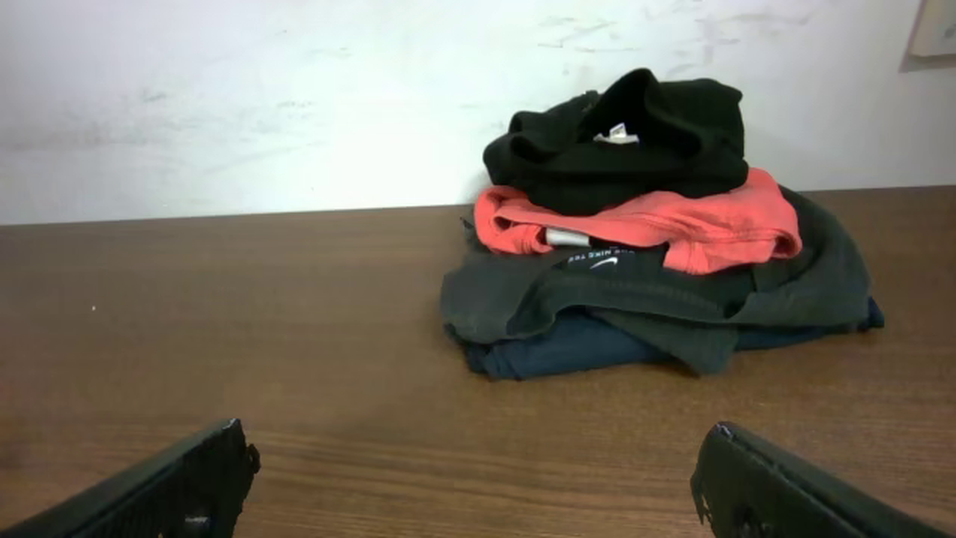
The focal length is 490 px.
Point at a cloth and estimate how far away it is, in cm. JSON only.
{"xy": [725, 230], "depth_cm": 31.2}
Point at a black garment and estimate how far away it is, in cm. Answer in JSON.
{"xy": [578, 174], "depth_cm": 34.0}
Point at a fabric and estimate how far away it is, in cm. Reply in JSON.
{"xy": [586, 344], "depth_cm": 33.3}
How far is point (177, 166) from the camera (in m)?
0.680
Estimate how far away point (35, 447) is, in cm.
34.6
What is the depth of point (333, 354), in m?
0.400
